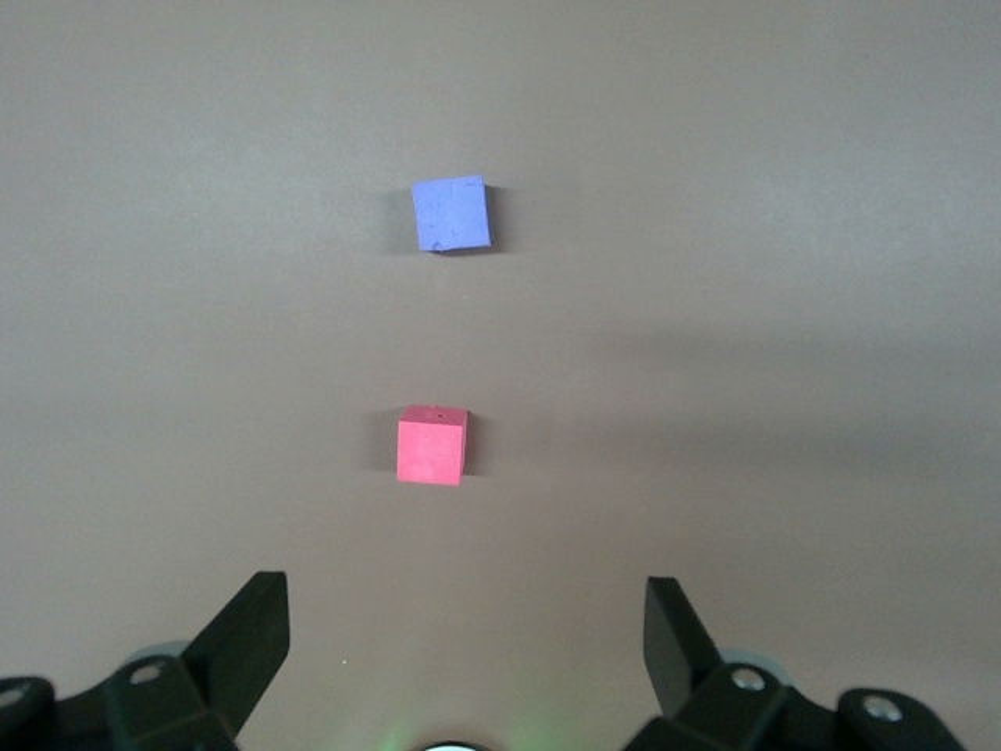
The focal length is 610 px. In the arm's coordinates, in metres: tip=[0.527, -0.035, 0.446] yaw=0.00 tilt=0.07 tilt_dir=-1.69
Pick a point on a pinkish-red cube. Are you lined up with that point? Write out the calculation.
Pinkish-red cube: at (432, 431)
Where the gripper would land: (499, 372)
Offset right in the picture ≈ -0.062 m
Offset up in the picture ≈ -0.045 m
Picture right, in the arm's axes = (cos(yaw), sin(yaw)) = (cos(0.00), sin(0.00)) = (1.000, 0.000)
Picture up, in the arm's axes = (-sin(yaw), cos(yaw)) = (0.000, 1.000)
Move = offset right × picture right + offset up × picture up = -0.062 × (1.000, 0.000) + (-0.045) × (0.000, 1.000) = (-0.062, -0.045) m
Target = tip + move = (0.527, -0.035) + (-0.062, -0.045) = (0.465, -0.080) m
Distance to move = √((-0.062)² + (-0.045)²) = 0.077 m
Lined up (within 0.02 m)? 0.077 ≥ 0.02, so no
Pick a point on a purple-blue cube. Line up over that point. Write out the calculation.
Purple-blue cube: at (449, 204)
Where the gripper would land: (499, 372)
Offset right in the picture ≈ -0.038 m
Offset up in the picture ≈ 0.157 m
Picture right, in the arm's axes = (cos(yaw), sin(yaw)) = (cos(0.00), sin(0.00)) = (1.000, 0.000)
Picture up, in the arm's axes = (-sin(yaw), cos(yaw)) = (0.000, 1.000)
Move = offset right × picture right + offset up × picture up = -0.038 × (1.000, 0.000) + 0.157 × (0.000, 1.000) = (-0.038, 0.157) m
Target = tip + move = (0.527, -0.035) + (-0.038, 0.157) = (0.489, 0.122) m
Distance to move = √((-0.038)² + 0.157²) = 0.162 m
Lined up before moving (within 0.02 m)? 0.162 ≥ 0.02, so no
